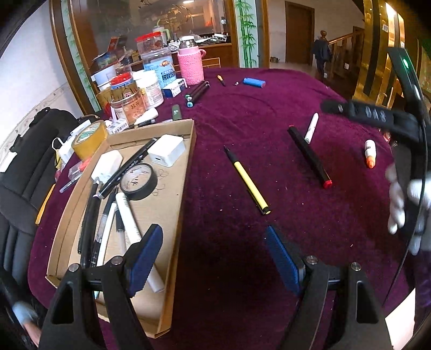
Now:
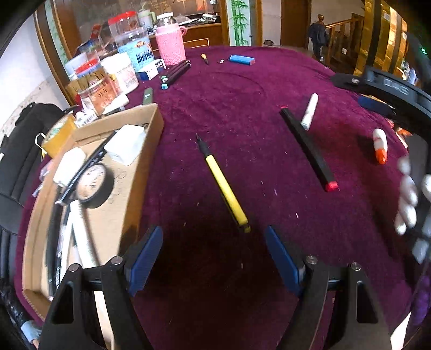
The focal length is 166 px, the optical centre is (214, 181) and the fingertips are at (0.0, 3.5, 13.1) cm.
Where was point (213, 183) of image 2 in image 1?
[240, 182]
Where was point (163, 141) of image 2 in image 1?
[196, 150]
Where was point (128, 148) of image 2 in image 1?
[171, 153]
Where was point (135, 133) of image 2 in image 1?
[176, 141]
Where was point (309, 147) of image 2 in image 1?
[310, 156]
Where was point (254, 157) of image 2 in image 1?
[270, 164]
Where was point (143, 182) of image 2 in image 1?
[187, 179]
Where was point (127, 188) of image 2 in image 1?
[170, 184]
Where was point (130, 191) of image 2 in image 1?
[175, 186]
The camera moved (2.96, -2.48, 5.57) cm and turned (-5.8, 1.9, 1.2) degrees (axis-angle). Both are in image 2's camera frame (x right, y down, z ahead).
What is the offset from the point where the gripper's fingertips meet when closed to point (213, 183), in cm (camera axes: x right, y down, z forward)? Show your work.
Match in image 1: (240, 182)
Lens distortion: small
Corrected for the turn = (240, 182) rotated by (5.8, -1.9, -1.2) degrees = (234, 165)
Disparity in x = 234 - 213 = 21 px
Pixels from centre = 234 - 214 = 20 px
Depth = (focal length * move right - pixels from centre * move ahead) / disparity = (166 * 2.96 - 20 * 5.57) / 21 = (491.36 - 111.4) / 21 = 379.96 / 21 = 18.1 cm
Right of the camera = (x - centre x) * depth / focal length = (213 - 214) * 18.1 / 166 = -0.1 cm
Down from the camera = (y - centre y) * depth / focal length = (183 - 181) * 18.1 / 166 = 0.2 cm
From the fingertips = (right, down, depth) - fingertips = (-0.1, 0.2, 18.1) - (0.0, 3.5, 13.1) = (-0.1, -3.3, 5.0) cm
Is that point where the fingertips would close? no
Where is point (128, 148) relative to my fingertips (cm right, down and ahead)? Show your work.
Match in image 1: (171, 153)
Lens distortion: too large to triangulate
Depth ~ 17.9 cm
Right of the camera ~ -10.4 cm
Down from the camera ~ -4.0 cm
From the fingertips = (right, down, depth) - fingertips = (-10.4, -4.0, 17.9) - (0.0, 3.5, 13.1) = (-10.4, -7.5, 4.8) cm
Is that point where the fingertips would close? no
